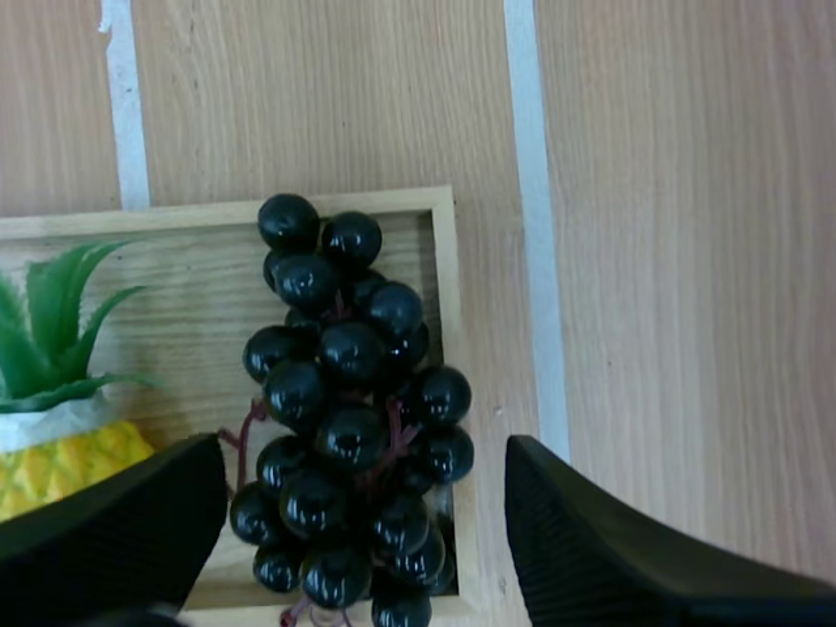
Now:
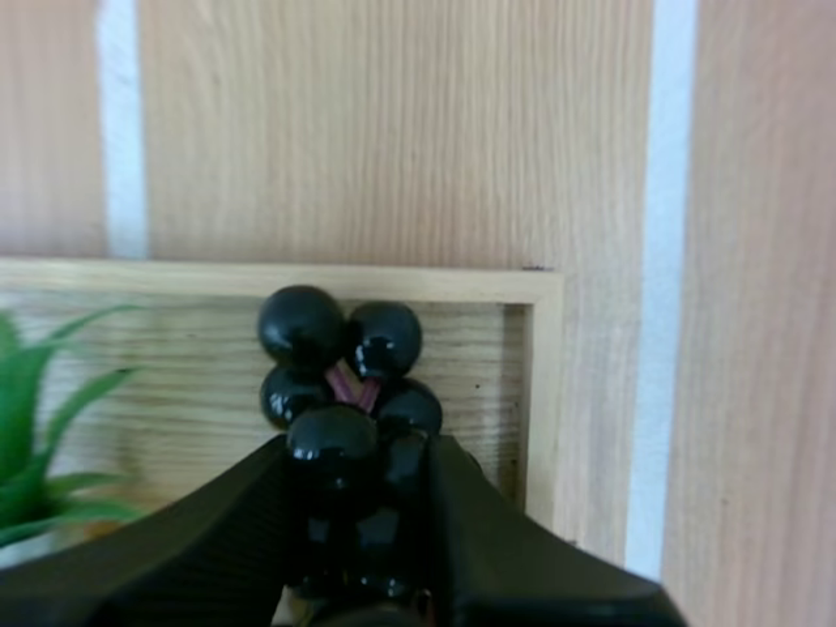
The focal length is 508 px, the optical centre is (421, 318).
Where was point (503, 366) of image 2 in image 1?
[421, 266]
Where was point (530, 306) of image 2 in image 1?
[430, 212]
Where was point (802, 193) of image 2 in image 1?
[628, 124]
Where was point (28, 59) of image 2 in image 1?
[59, 82]
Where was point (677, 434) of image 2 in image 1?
[565, 313]
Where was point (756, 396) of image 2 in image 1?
[620, 277]
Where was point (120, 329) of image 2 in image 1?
[134, 269]
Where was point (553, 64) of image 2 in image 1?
[437, 50]
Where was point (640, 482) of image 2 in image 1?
[542, 355]
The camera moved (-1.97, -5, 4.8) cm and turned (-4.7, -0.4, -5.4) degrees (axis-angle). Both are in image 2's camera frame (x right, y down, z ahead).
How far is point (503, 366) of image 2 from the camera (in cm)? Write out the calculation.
Same point in image 1: (421, 266)
Lens distortion: small
With the camera's turn undone = (421, 266) rotated by (4.7, 0.4, 5.4) degrees = (431, 224)
Disparity in y = 224 - 366 = -142 px
Pixels from centre = 224 - 318 = -94 px
Depth = (focal length * move down - pixels from centre * move ahead) / disparity = (508 * (-5) - (-94) * 4.8) / (-142) = (-2540 - (-451.2)) / (-142) = -2088.8 / (-142) = 14.7 cm
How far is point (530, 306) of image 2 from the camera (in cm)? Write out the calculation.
Same point in image 1: (430, 212)
Lens distortion: small
With the camera's turn undone = (430, 212) rotated by (4.7, 0.4, 5.4) degrees = (446, 169)
Disparity in y = 169 - 306 = -137 px
Pixels from centre = 169 - 318 = -149 px
Depth = (focal length * move down - pixels from centre * move ahead) / disparity = (508 * (-5) - (-149) * 4.8) / (-137) = (-2540 - (-715.2)) / (-137) = -1824.8 / (-137) = 13.3 cm
